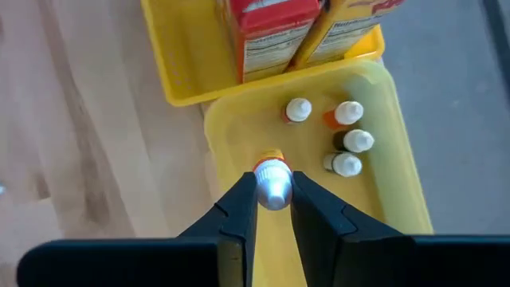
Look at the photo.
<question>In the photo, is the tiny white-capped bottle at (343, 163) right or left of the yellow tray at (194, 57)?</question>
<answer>right</answer>
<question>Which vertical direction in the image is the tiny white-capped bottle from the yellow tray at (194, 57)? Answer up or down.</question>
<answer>down</answer>
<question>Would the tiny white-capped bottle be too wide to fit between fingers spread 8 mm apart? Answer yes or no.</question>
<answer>yes</answer>
